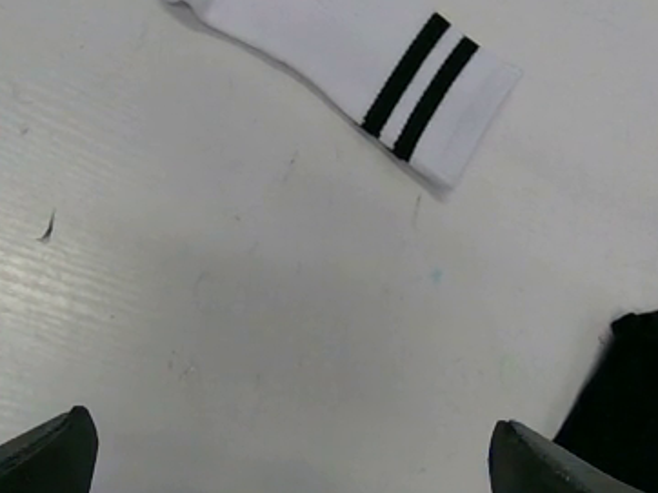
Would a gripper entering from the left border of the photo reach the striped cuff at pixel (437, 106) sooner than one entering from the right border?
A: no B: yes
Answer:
A
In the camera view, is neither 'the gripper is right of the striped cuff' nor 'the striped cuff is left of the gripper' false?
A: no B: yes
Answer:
A
